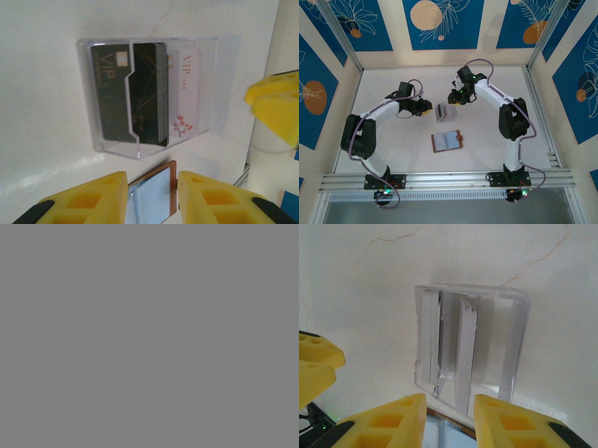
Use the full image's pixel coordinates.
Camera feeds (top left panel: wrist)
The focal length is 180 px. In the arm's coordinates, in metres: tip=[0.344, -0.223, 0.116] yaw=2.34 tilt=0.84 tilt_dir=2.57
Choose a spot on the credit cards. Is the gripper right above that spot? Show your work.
Credit cards: at (148, 95)
Spot straight below the gripper: (68, 132)
Gap right in the image ≈ 0.048 m
Gap up in the image ≈ 0.030 m
Image right, in the arm's axes = (cos(yaw), sin(yaw)) = (cos(2.34), sin(2.34)) = (-0.696, 0.718)
Image up, in the arm's axes = (-sin(yaw), cos(yaw)) = (-0.718, -0.696)
Move = gap right · image right + gap up · image up = 0.048 · (-0.696, 0.718) + 0.030 · (-0.718, -0.696) = (-0.055, 0.014) m
Goal = tip + move = (0.344, -0.223) + (-0.055, 0.014) = (0.289, -0.209) m
Length of the move = √((-0.055)² + 0.014²) = 0.057 m
Lined up (within 0.02 m)? 0.057 ≥ 0.02, so no
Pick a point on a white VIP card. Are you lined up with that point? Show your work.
White VIP card: at (187, 88)
Spot straight below the gripper: (68, 132)
Gap right in the image ≈ 0.088 m
Gap up in the image ≈ 0.032 m
Image right, in the arm's axes = (cos(yaw), sin(yaw)) = (cos(2.34), sin(2.34)) = (-0.696, 0.718)
Image up, in the arm's axes = (-sin(yaw), cos(yaw)) = (-0.718, -0.696)
Move = gap right · image right + gap up · image up = 0.088 · (-0.696, 0.718) + 0.032 · (-0.718, -0.696) = (-0.084, 0.041) m
Goal = tip + move = (0.344, -0.223) + (-0.084, 0.041) = (0.260, -0.182) m
Length of the move = √((-0.084)² + 0.041²) = 0.093 m
Lined up (within 0.02 m)? 0.093 ≥ 0.02, so no
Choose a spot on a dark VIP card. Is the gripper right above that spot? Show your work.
Dark VIP card: at (109, 93)
Spot straight below the gripper: (68, 132)
Gap right in the image ≈ 0.031 m
Gap up in the image ≈ 0.032 m
Image right, in the arm's axes = (cos(yaw), sin(yaw)) = (cos(2.34), sin(2.34)) = (-0.696, 0.718)
Image up, in the arm's axes = (-sin(yaw), cos(yaw)) = (-0.718, -0.696)
Move = gap right · image right + gap up · image up = 0.031 · (-0.696, 0.718) + 0.032 · (-0.718, -0.696) = (-0.045, 0.000) m
Goal = tip + move = (0.344, -0.223) + (-0.045, 0.000) = (0.299, -0.223) m
Length of the move = √((-0.045)² + 0.000²) = 0.045 m
Lined up (within 0.02 m)? 0.045 ≥ 0.02, so no
